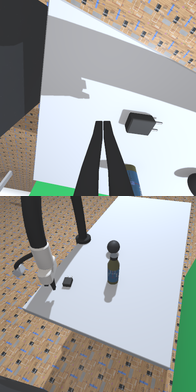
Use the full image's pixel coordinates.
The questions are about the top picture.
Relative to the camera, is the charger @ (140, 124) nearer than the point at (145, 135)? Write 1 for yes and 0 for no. 1
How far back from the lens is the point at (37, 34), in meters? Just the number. 0.438
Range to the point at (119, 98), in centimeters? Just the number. 15.2
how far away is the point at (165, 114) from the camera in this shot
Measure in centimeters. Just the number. 16.1
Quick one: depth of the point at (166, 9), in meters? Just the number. 0.597
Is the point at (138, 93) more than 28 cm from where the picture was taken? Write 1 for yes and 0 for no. 0
